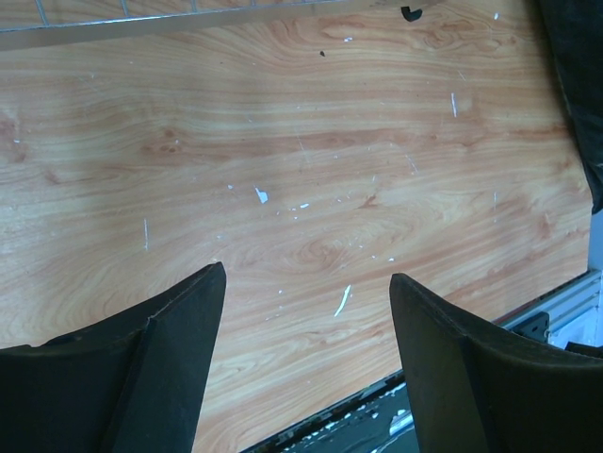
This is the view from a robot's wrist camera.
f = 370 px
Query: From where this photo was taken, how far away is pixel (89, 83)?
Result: Roughly 23.0 cm from the viewpoint.
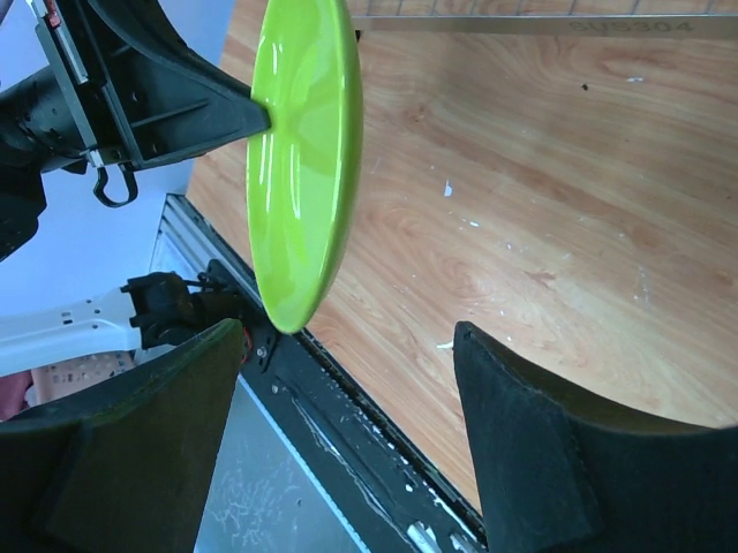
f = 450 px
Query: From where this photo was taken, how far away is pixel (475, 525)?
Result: Roughly 39.2 cm from the viewpoint.
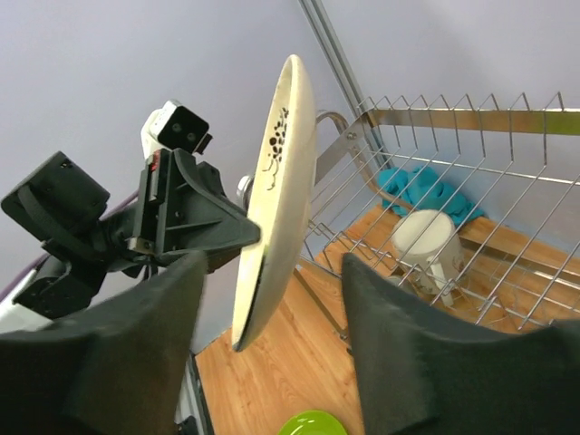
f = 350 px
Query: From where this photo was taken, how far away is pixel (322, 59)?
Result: Roughly 79.7 cm from the viewpoint.
